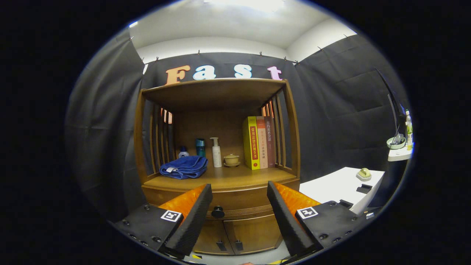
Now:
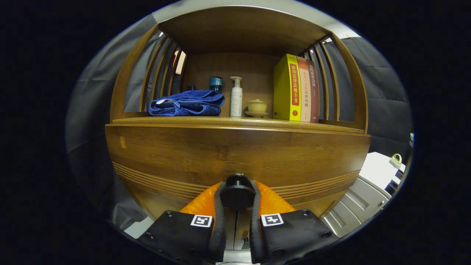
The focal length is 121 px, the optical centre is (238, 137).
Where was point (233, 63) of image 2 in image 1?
[210, 122]
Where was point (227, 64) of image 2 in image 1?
[206, 124]
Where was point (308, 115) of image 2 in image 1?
[265, 163]
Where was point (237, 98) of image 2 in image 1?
[216, 154]
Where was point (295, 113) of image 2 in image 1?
[255, 165]
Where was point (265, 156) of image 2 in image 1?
[229, 201]
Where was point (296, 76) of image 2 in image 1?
[254, 137]
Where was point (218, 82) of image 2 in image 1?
[201, 144]
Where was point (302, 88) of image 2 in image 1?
[260, 145]
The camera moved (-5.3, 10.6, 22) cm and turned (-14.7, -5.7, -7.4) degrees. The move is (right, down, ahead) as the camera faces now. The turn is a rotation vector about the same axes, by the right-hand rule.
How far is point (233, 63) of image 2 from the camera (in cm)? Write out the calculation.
Match in image 1: (210, 122)
Lens distortion: too large to triangulate
Estimated depth ≈ 49.6 cm
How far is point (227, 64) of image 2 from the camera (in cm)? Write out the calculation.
Match in image 1: (206, 124)
Lens distortion: too large to triangulate
Estimated depth ≈ 49.7 cm
